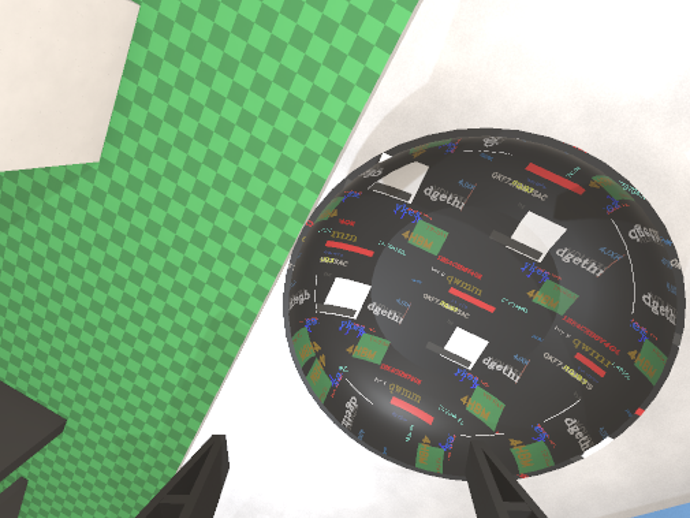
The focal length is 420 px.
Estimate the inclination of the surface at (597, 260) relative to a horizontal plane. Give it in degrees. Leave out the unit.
33
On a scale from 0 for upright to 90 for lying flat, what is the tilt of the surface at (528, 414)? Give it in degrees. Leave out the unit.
47
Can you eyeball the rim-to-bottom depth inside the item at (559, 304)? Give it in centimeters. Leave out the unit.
3.8
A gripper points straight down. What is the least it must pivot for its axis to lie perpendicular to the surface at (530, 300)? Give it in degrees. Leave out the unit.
0
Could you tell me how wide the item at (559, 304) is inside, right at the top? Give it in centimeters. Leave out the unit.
15.4
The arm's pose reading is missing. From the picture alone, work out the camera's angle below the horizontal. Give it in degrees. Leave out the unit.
69
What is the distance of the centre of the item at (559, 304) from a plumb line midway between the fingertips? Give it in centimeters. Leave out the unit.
3.5
